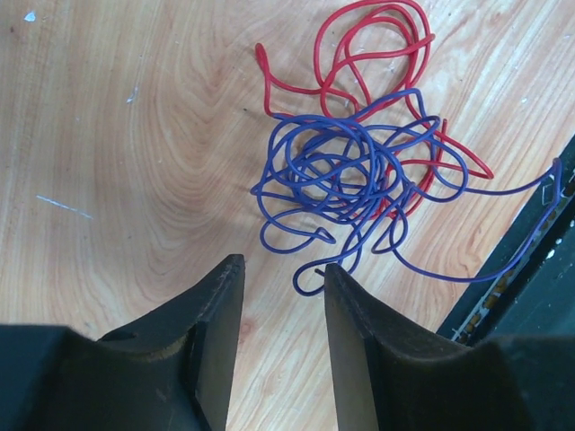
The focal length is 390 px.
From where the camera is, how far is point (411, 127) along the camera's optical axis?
0.175 metres

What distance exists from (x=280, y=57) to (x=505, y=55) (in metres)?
0.100

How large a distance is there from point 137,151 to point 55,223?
4.8 cm

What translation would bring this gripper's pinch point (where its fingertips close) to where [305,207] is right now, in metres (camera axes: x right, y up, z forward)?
(0.010, 0.024, 0.032)

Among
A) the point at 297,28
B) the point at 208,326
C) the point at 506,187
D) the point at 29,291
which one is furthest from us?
the point at 506,187

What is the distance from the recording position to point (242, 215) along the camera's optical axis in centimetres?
17.9

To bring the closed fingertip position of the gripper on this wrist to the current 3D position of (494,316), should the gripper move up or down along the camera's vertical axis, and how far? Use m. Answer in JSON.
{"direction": "down", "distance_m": 0.045}

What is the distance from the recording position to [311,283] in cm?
20.2

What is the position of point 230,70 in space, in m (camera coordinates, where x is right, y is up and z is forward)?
(-0.022, 0.057, 0.152)

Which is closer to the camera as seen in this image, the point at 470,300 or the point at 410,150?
the point at 410,150

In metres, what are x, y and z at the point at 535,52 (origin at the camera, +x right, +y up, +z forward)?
(0.111, 0.073, 0.172)

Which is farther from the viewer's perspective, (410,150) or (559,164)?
(559,164)

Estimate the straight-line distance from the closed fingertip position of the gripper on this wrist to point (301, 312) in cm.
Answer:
6.9

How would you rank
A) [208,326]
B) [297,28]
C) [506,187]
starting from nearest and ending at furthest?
[208,326] < [297,28] < [506,187]

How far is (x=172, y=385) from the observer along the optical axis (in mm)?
59

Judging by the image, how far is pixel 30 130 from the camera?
0.147 metres

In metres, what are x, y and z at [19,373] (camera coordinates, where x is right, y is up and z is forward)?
(-0.022, -0.013, 0.032)

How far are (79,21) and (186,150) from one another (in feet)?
0.190

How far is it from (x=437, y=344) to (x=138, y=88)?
135 mm

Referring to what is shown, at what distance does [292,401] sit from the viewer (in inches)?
9.36

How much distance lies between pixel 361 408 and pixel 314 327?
0.473ft

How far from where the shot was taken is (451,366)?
0.042 m

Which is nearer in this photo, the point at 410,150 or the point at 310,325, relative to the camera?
the point at 410,150

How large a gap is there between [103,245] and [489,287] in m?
0.218

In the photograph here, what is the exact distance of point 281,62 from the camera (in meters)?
0.154

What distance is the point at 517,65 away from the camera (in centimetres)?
17.3

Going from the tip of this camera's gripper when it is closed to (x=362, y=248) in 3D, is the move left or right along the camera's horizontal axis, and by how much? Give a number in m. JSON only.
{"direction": "right", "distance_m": 0.040}
